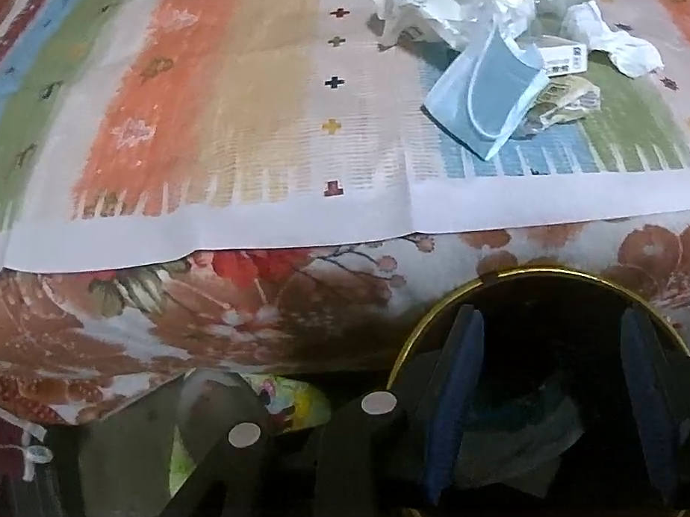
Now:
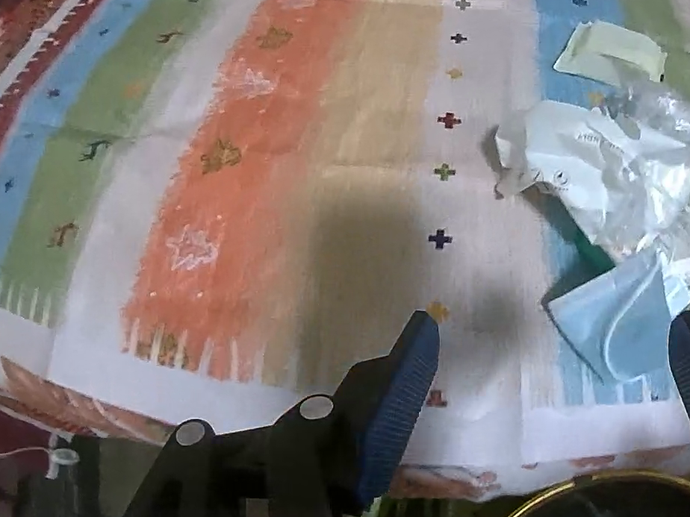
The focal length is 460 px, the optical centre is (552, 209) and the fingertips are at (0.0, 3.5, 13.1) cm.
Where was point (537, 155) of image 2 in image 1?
out of view
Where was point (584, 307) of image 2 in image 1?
[449, 89]
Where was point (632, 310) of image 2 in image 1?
[484, 67]
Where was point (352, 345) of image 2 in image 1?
[261, 160]
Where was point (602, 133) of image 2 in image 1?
out of view
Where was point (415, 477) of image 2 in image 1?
[321, 272]
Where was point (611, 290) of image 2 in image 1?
[466, 64]
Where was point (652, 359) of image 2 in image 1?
[508, 98]
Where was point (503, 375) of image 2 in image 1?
[390, 163]
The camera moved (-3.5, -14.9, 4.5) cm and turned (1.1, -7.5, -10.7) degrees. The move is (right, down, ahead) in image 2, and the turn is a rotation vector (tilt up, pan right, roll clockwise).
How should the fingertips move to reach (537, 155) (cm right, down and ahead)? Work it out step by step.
Match in image 1: out of view, so can't triangulate
Estimated depth ~ 28.4 cm
Right of the camera = (x - centre x) * depth / focal length = (537 - 552) * 28.4 / 460 = -0.9 cm
Down from the camera = (y - centre y) * depth / focal length = (155 - 209) * 28.4 / 460 = -3.3 cm
From the fingertips = (right, down, depth) - fingertips = (-0.9, -3.3, 28.4) - (0.0, 3.5, 13.1) = (-0.9, -6.8, 15.3) cm
Between the fingers? no
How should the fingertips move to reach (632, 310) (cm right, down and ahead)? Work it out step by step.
Match in image 1: (484, 67)
Lens distortion: small
Corrected for the turn = (484, 67) rotated by (-1.1, 7.5, 10.7) degrees = (571, 73)
Parallax in y = 73 - 310 = -237 px
Pixels from centre = 73 - 209 = -136 px
Depth = (focal length * move down - pixels from centre * move ahead) / parallax = (460 * (-14.9) - (-136) * 4.5) / (-237) = (-6854 - (-612)) / (-237) = -6242 / (-237) = 26.3 cm
Right of the camera ~ 4.7 cm
Down from the camera ~ 5.9 cm
From the fingertips = (right, down, depth) - fingertips = (4.7, 5.9, 26.3) - (0.0, 3.5, 13.1) = (4.7, 2.4, 13.2) cm
Between the fingers? no
